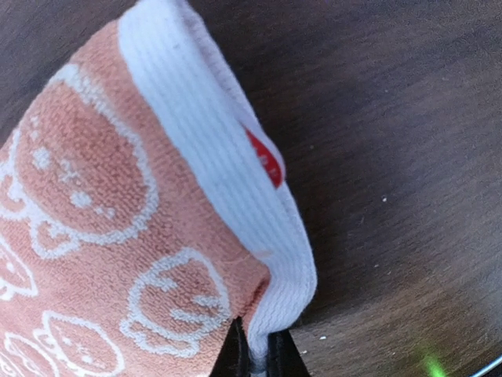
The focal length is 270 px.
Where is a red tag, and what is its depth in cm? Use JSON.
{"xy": [269, 162], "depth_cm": 6.7}
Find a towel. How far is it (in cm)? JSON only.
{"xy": [152, 229], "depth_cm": 7.3}
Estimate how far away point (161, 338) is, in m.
0.090
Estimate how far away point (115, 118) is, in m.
0.063
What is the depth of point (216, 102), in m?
0.062
